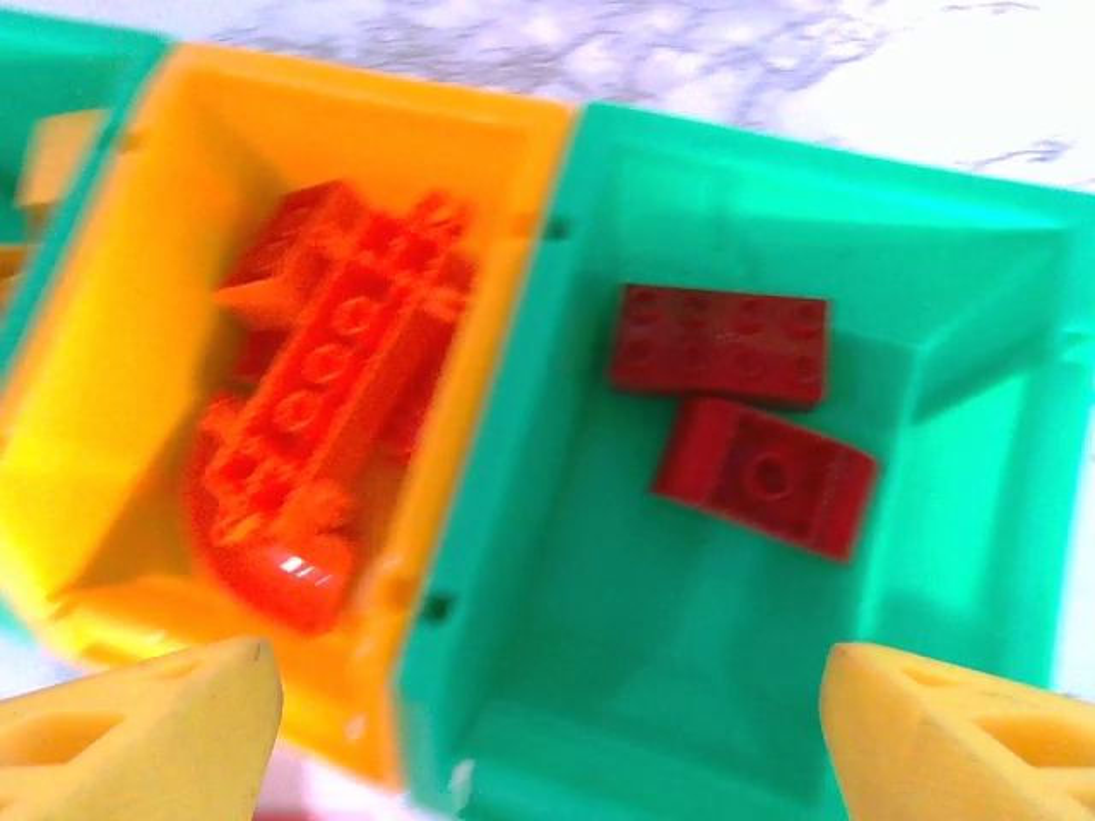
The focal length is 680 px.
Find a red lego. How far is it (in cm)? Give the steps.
Pixel: (686, 341)
Endpoints: (617, 338), (827, 355)
Apparent size = sqrt((827 - 617)^2 + (355 - 338)^2) = 211 px
True size: about 6.2 cm
Depth = focal length * true size / apparent size = 680 * 6.2 / 211 = 20.0 cm
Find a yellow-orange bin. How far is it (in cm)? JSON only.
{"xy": [233, 129], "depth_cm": 20.0}
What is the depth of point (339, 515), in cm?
20.0
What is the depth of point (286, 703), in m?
0.176
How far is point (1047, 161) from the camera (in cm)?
22.4
